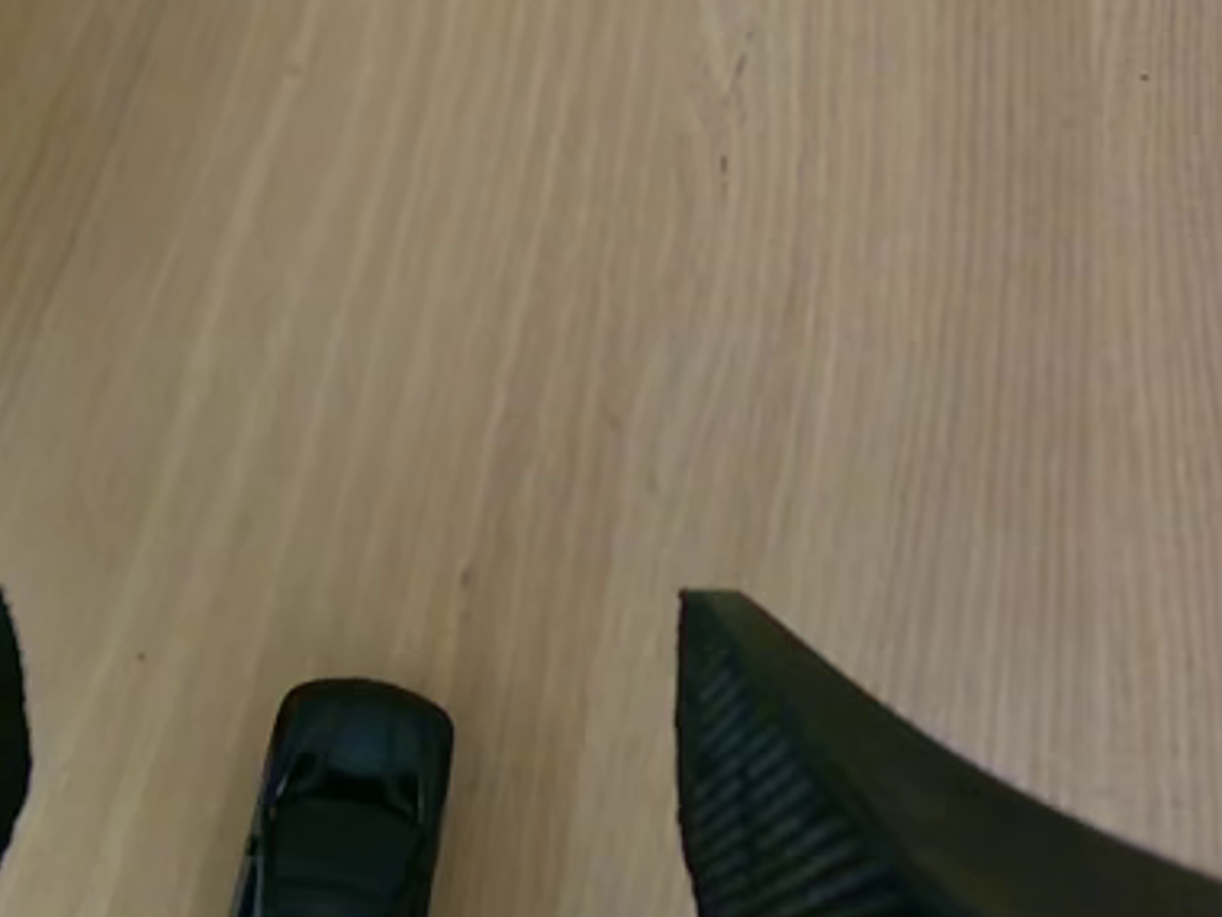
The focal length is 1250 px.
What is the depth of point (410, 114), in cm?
24.3
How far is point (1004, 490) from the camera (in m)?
0.221
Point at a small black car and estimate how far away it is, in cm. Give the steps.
Pixel: (342, 851)
Edges: (244, 862), (430, 899)
Size in the image = √((430 − 244)² + (899 − 862)²) = 190 px
Real size ≈ 2.6 cm
Distance from the camera = focal length × real size / size in the image = 1250 × 2.6 / 190 = 17.1 cm
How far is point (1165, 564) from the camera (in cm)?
21.7
